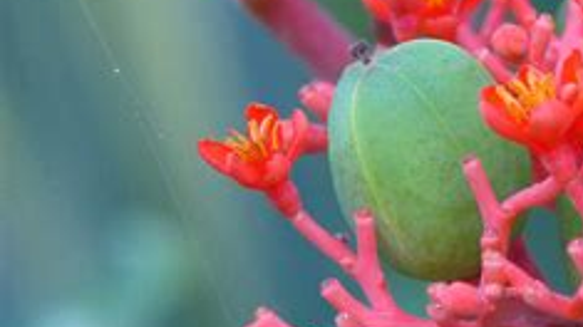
Say how far the green fruit at 420,154 is from the red flower at 554,107. (in cm)
Estimated: 1.2cm.
From this photo, how wide is the green fruit at 420,154 in cm?
1.3cm or so.
